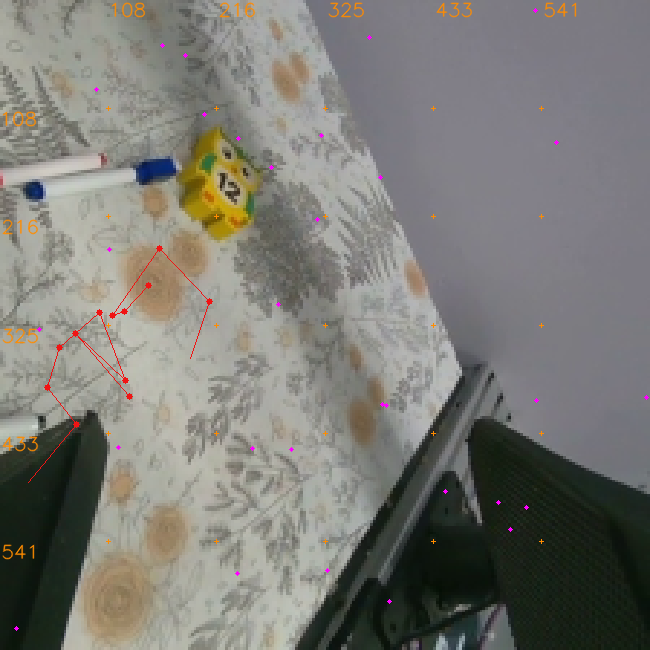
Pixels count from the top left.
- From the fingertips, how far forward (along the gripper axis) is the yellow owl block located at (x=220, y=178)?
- 27.2 centimeters
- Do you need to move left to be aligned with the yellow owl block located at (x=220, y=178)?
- yep
